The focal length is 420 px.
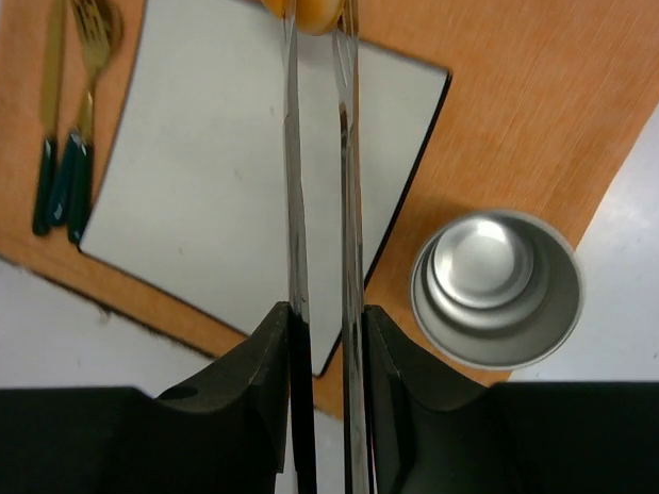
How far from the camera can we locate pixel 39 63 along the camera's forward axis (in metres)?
0.33

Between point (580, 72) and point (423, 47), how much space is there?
0.09m

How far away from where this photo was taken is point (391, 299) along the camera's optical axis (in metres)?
0.28

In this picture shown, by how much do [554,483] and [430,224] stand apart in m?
0.24

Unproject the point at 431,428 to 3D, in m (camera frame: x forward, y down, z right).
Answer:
(0.047, 0.020, 0.012)

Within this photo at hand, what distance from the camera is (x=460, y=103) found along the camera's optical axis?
0.25m

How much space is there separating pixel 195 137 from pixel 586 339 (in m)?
0.29

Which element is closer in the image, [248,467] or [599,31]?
[248,467]

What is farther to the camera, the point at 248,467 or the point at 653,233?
the point at 653,233

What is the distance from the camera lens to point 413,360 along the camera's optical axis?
0.09 meters

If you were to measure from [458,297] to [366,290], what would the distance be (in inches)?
2.34

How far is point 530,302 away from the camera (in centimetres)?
23.5

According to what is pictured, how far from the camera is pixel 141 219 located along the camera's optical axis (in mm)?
314

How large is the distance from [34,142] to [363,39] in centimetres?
27.1

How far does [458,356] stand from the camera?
205mm

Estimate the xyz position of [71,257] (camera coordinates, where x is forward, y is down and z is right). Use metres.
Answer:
(0.339, 0.008, -0.208)

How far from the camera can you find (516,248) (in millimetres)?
255

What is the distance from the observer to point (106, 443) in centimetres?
3.2

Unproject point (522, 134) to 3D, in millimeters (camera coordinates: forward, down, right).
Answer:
(246, -67, 114)

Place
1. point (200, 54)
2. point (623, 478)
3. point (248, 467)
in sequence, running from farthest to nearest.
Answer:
point (200, 54) → point (248, 467) → point (623, 478)

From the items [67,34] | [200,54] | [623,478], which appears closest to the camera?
[623,478]

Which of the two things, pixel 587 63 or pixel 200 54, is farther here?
pixel 200 54

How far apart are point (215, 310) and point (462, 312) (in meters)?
0.17
